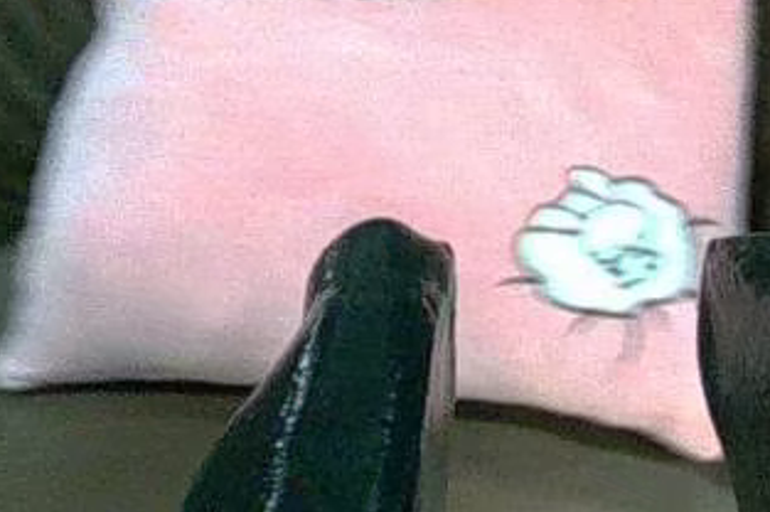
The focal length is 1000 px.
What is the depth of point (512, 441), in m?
0.519
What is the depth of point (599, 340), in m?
0.465
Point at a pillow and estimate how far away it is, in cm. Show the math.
Pixel: (353, 148)
Opposite edges: (46, 142), (744, 214)
Size in the image = sqrt((744 - 46)**2 + (214 - 142)**2) = 702 px
Real size ~ 36.6 cm
Depth = focal length * real size / size in the image = 1000 * 36.6 / 702 = 52.1 cm
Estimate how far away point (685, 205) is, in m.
0.484
